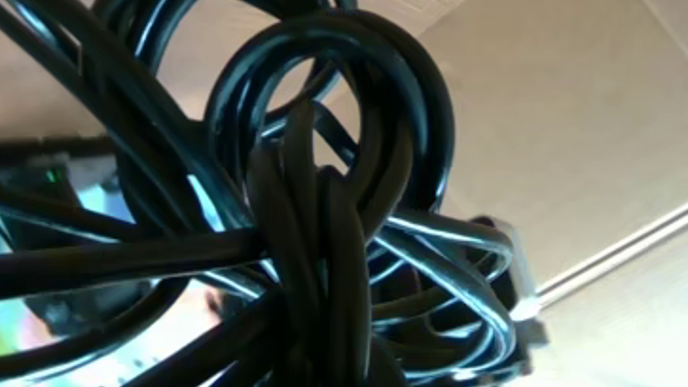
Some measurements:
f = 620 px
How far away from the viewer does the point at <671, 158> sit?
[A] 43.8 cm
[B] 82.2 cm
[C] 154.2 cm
B
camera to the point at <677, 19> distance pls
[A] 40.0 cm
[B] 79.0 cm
B
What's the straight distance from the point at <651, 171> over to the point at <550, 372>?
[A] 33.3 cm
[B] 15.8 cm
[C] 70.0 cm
A
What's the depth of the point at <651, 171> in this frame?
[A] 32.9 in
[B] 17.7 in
A
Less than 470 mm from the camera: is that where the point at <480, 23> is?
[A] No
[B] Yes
A
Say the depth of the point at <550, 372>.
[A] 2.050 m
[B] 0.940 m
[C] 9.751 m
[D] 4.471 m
B
